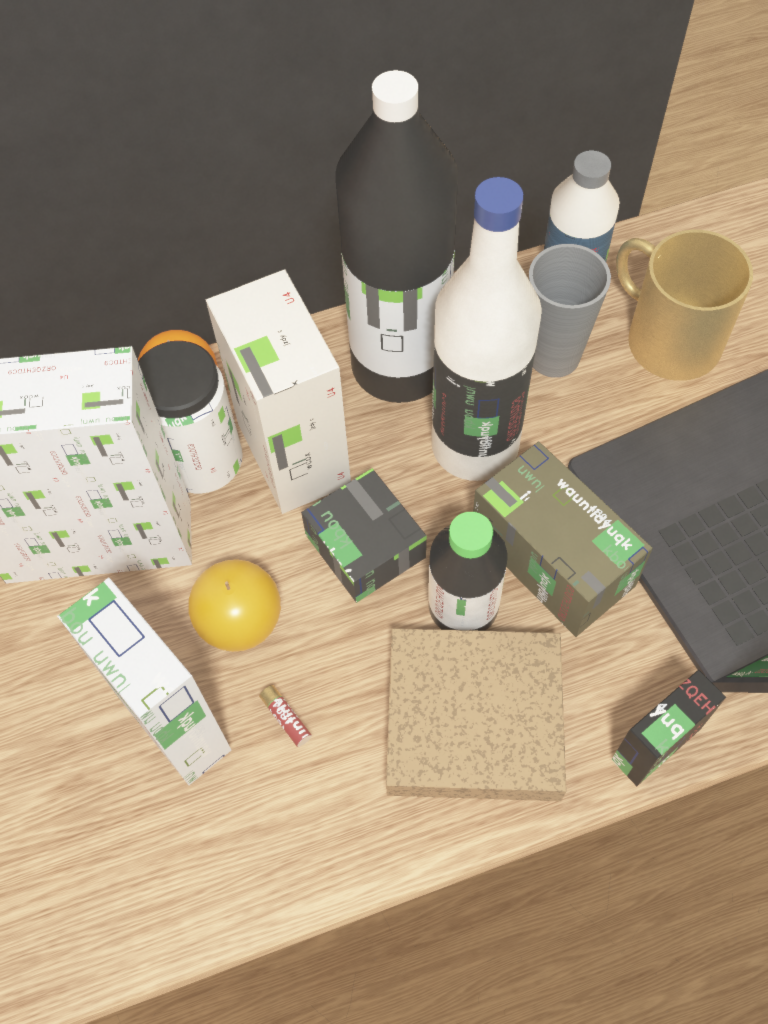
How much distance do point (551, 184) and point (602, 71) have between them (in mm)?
171

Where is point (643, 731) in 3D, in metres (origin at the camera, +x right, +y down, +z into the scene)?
(0.178, 0.150, 0.768)

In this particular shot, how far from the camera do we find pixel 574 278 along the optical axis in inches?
37.39

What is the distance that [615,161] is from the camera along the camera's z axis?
1.442 m

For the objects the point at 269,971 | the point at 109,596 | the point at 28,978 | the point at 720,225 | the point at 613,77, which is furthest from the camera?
the point at 269,971

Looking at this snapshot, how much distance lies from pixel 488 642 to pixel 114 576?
12.24 inches

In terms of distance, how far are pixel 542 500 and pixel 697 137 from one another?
66.54 inches

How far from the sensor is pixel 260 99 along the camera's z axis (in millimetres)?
1161

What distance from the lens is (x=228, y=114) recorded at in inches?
45.79

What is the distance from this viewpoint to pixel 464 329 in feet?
2.560

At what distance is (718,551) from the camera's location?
0.903m

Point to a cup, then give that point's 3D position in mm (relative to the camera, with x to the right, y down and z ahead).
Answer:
(566, 285), at (156, -194, 959)

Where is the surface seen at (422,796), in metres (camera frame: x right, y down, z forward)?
(0.028, 0.210, 0.828)

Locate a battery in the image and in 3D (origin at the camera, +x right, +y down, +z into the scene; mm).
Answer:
[285, 715], at (-74, 154, 846)

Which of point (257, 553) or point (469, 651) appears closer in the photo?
point (469, 651)

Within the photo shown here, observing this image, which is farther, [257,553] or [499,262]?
[257,553]

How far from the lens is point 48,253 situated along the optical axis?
4.073 ft

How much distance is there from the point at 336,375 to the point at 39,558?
11.17 inches

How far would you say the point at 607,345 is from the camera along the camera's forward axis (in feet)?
3.320
